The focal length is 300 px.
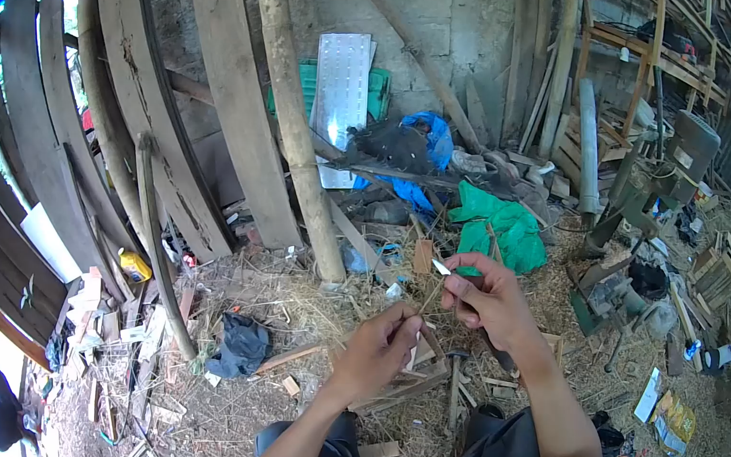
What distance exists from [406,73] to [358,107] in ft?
1.089

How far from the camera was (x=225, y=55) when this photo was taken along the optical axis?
2.363 ft

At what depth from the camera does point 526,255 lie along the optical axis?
86.8 centimetres

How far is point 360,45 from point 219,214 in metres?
0.907

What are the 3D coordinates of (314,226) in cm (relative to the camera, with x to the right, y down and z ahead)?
(-15.6, -0.8, 88.7)

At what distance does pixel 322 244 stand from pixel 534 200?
2.938 ft

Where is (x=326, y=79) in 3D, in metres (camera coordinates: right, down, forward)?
(-0.168, -0.618, 1.103)

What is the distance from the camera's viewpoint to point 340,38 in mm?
1056

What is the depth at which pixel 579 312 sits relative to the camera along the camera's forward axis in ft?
2.465

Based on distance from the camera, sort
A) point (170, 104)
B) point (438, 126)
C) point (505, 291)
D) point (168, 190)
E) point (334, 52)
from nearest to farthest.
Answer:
1. point (505, 291)
2. point (170, 104)
3. point (168, 190)
4. point (334, 52)
5. point (438, 126)

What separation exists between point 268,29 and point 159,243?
0.742 metres

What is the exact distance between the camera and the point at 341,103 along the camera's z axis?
1135 millimetres

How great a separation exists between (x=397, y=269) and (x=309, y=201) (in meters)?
0.360

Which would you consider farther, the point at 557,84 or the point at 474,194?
the point at 557,84

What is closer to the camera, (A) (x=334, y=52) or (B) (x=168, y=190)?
(B) (x=168, y=190)

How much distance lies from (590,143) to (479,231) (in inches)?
28.67

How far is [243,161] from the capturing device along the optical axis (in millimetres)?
948

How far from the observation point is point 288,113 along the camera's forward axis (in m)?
0.747

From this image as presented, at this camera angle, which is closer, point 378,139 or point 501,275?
point 501,275

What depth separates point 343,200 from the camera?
124.6cm

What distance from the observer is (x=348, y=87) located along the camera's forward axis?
1118mm

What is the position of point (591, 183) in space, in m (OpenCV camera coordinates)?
(0.938, -0.202, 0.955)

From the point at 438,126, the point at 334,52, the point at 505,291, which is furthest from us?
the point at 438,126
